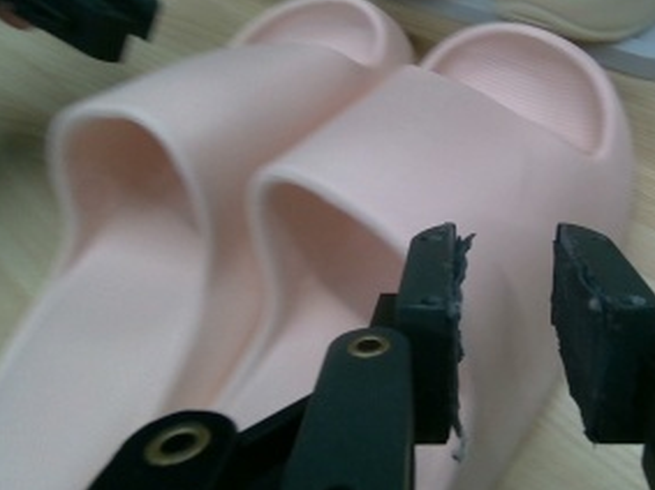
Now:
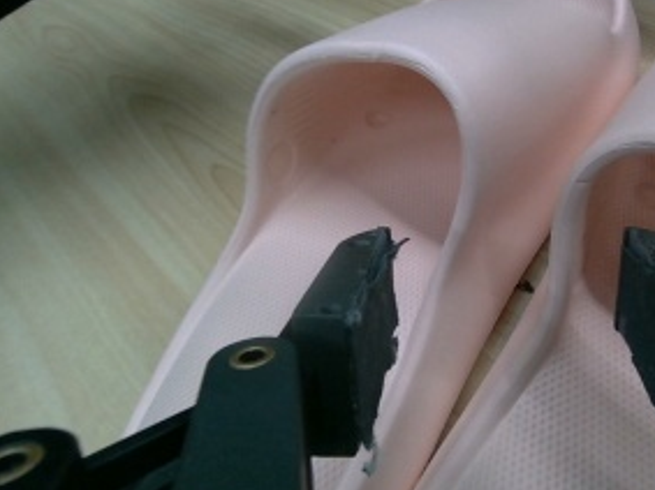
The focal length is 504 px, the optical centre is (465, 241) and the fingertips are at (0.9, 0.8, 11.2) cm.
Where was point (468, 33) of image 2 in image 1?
[201, 92]
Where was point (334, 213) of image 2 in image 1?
[157, 234]
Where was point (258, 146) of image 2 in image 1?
[66, 187]
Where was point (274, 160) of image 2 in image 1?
[87, 193]
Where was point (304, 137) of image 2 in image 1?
[113, 172]
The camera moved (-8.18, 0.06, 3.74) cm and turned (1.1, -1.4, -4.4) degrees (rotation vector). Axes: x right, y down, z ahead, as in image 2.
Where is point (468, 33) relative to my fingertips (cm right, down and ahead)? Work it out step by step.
Same point in image 1: (201, 92)
Lens distortion: small
Corrected for the turn = (201, 92) rotated by (-1.1, 1.4, 4.4) degrees = (230, 85)
Disparity in x = 230 - 468 = -238 px
Pixels from centre = 230 - 465 = -235 px
Depth = (focal length × move right - pixels from centre × move ahead) / disparity = (504 × (-8.18) - (-235) × 3.74) / (-238) = (-4122.72 - (-878.9)) / (-238) = -3243.82 / (-238) = 13.6 cm
Right of the camera = (x - centre x) × depth / focal length = (468 - 465) × 13.6 / 504 = 0.1 cm
Down from the camera = (y - centre y) × depth / focal length = (33 - 241) × 13.6 / 504 = -5.6 cm
From the fingertips = (right, down, depth) - fingertips = (0.1, -5.6, 13.6) - (0.9, 0.8, 11.2) = (-0.8, -6.4, 2.4) cm
Is that point where the fingertips would close? no
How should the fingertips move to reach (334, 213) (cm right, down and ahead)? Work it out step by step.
Same point in image 1: (157, 234)
Lens distortion: small
Corrected for the turn = (157, 234) rotated by (-1.1, 1.4, 4.4) degrees = (175, 221)
Disparity in x = 175 - 334 = -159 px
Pixels from centre = 175 - 465 = -290 px
Depth = (focal length × move right - pixels from centre × move ahead) / disparity = (504 × (-8.18) - (-290) × 3.74) / (-159) = (-4122.72 - (-1084.6)) / (-159) = -3038.12 / (-159) = 19.1 cm
Right of the camera = (x - centre x) × depth / focal length = (334 - 465) × 19.1 / 504 = -5.0 cm
Down from the camera = (y - centre y) × depth / focal length = (213 - 241) × 19.1 / 504 = -1.1 cm
From the fingertips = (right, down, depth) - fingertips = (-5.0, -1.1, 19.1) - (0.9, 0.8, 11.2) = (-5.9, -1.9, 7.9) cm
Is that point where the fingertips would close? no
